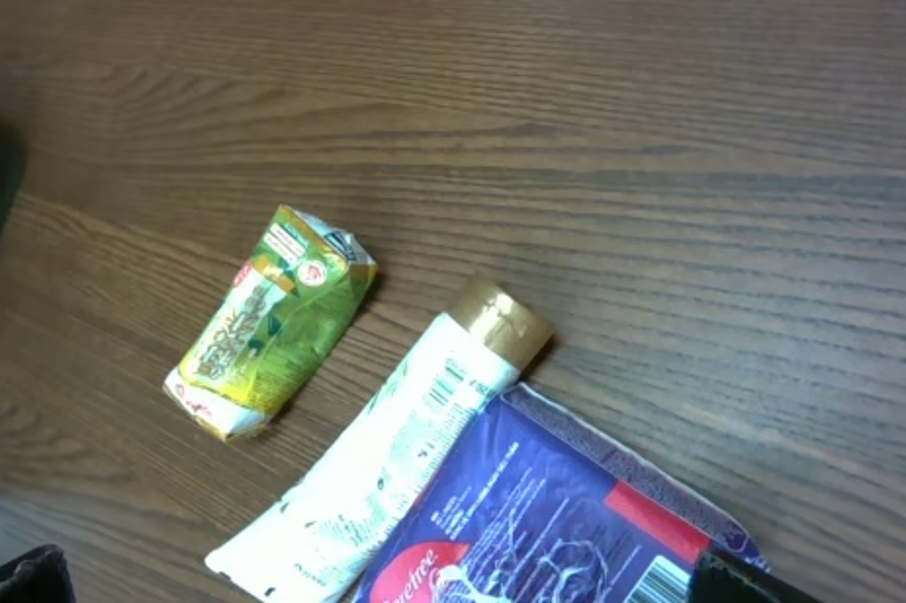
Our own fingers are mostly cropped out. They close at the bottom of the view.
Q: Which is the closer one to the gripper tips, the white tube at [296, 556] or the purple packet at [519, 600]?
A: The purple packet is the closer one.
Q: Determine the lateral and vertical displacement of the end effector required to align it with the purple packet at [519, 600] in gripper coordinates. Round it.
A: Shift 6 centimeters right and 12 centimeters down.
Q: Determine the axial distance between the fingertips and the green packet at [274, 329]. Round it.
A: Approx. 26 centimeters.
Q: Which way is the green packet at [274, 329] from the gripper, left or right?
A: Left, I think.
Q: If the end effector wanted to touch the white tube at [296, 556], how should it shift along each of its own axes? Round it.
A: It's 4 centimeters left, 16 centimeters down and 17 centimeters forward.
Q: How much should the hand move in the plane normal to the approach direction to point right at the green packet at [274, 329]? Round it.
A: Go 6 centimeters left and 7 centimeters down.
